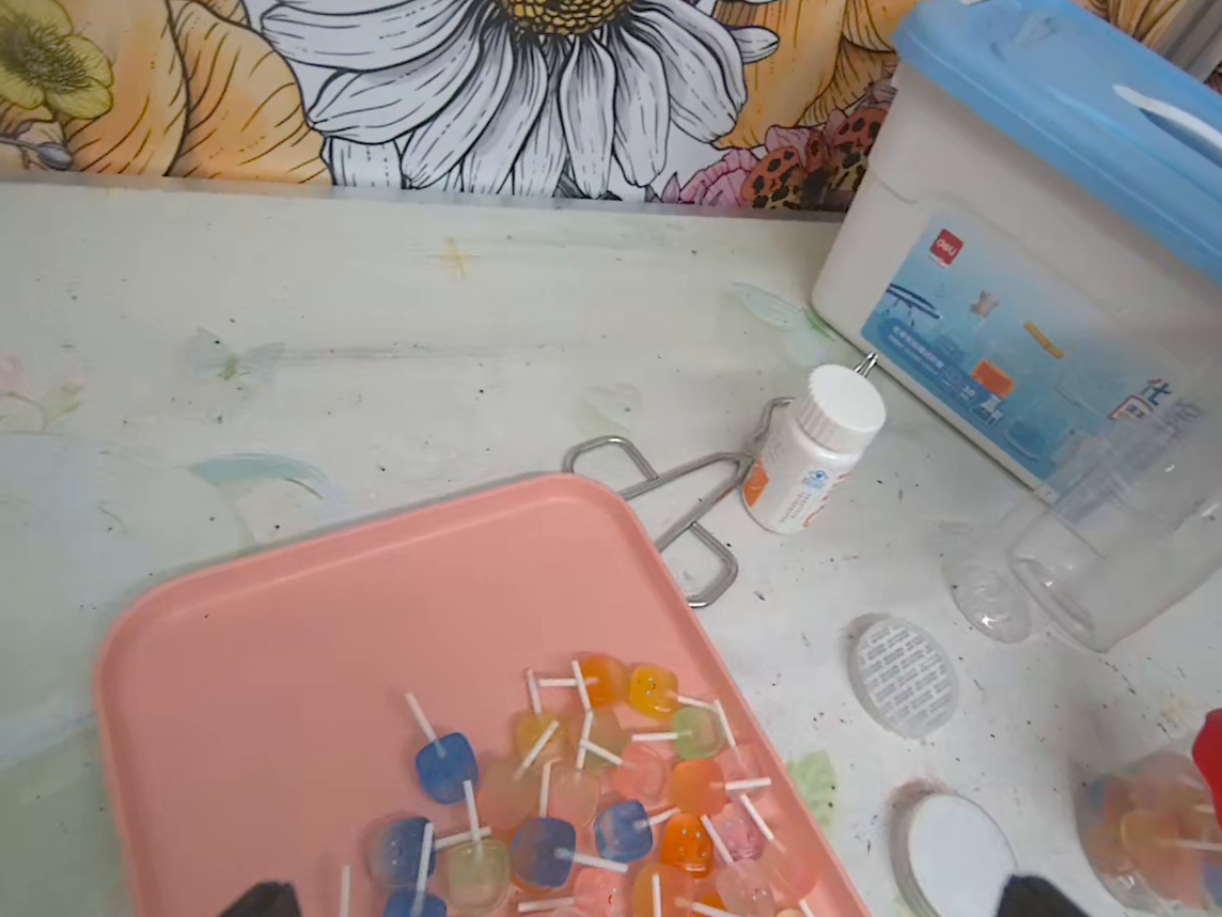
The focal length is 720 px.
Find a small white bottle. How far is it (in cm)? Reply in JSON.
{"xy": [817, 439], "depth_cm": 34.7}
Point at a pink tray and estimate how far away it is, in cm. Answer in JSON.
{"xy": [262, 662], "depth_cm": 27.6}
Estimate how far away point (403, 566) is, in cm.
31.7
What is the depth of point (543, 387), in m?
0.41
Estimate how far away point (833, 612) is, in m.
0.38
